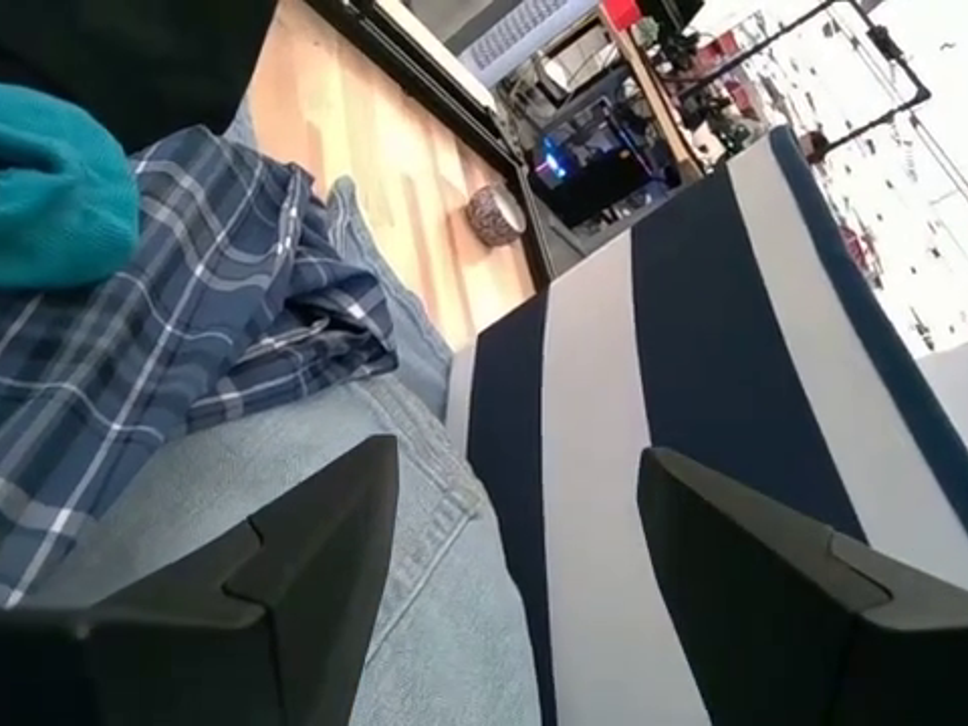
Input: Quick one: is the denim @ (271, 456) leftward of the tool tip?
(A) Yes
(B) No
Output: (A)
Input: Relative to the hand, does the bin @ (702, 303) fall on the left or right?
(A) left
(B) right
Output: (B)
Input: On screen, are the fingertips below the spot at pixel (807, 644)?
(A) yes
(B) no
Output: (B)
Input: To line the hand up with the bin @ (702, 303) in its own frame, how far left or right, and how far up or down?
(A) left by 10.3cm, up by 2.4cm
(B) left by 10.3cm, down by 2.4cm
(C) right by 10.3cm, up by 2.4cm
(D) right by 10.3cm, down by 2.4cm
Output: (D)
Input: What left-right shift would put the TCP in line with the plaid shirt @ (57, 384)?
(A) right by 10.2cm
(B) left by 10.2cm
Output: (B)
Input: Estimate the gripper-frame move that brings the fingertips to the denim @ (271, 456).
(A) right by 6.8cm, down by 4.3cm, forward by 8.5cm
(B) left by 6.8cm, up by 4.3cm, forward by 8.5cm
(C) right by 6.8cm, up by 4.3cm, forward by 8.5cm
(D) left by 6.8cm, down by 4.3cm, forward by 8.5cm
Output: (D)
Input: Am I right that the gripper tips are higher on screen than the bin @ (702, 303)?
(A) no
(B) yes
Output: (A)
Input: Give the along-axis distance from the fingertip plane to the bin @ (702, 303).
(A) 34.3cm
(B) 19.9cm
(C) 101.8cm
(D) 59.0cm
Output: (B)
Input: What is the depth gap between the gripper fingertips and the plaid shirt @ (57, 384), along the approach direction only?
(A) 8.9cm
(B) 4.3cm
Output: (B)
